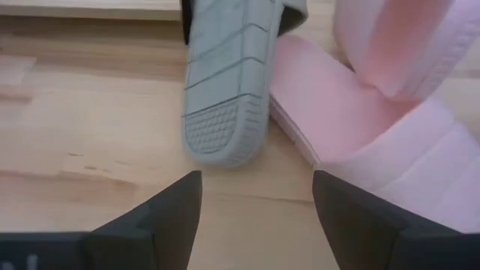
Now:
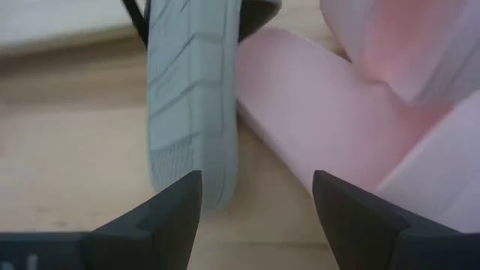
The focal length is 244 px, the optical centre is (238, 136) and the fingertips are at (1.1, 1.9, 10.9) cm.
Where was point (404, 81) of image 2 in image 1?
[389, 82]
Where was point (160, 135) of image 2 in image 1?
[199, 100]
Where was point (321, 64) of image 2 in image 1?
[328, 68]
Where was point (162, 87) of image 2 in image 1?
[204, 62]
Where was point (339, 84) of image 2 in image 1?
[340, 85]
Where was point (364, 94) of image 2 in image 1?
[360, 94]
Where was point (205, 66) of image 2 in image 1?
[256, 46]
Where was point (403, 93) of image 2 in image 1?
[388, 93]
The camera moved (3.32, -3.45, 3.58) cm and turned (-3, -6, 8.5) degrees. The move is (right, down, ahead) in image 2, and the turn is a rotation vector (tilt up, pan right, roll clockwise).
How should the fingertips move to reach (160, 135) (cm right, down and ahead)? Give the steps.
Match in image 1: (199, 100)
Lens distortion: small
With the camera's turn undone = (199, 100) rotated by (3, 6, -8.5) degrees = (219, 92)
Disparity in x = 219 - 160 = 59 px
Pixels from centre = 219 - 238 = -19 px
Depth = (focal length × move right - pixels from centre × move ahead) / disparity = (244 × 3.32 - (-19) × 3.58) / 59 = (810.08 - (-68.02)) / 59 = 878.1 / 59 = 14.9 cm
Right of the camera = (x - centre x) × depth / focal length = (160 - 238) × 14.9 / 244 = -4.8 cm
Down from the camera = (y - centre y) × depth / focal length = (135 - 136) × 14.9 / 244 = -0.1 cm
Offset = (right, down, depth) - fingertips = (-4.8, -0.1, 14.9) - (1.1, 1.9, 10.9) = (-5.9, -2.0, 4.0) cm
Is that point where the fingertips would close? no
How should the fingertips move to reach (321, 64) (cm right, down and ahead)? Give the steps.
Match in image 1: (328, 68)
Lens distortion: small
With the camera's turn undone = (328, 68) rotated by (3, 6, -8.5) degrees = (347, 35)
Disparity in y = 35 - 64 = -29 px
Pixels from centre = 35 - 136 = -101 px
Depth = (focal length × move down - pixels from centre × move ahead) / disparity = (244 × (-3.45) - (-101) × 3.58) / (-29) = (-841.8 - (-361.58)) / (-29) = -480.22 / (-29) = 16.6 cm
Right of the camera = (x - centre x) × depth / focal length = (321 - 238) × 16.6 / 244 = 5.6 cm
Down from the camera = (y - centre y) × depth / focal length = (64 - 136) × 16.6 / 244 = -4.9 cm
Offset = (right, down, depth) - fingertips = (5.6, -4.9, 16.6) - (1.1, 1.9, 10.9) = (4.5, -6.8, 5.7) cm
Is that point where the fingertips would close? no
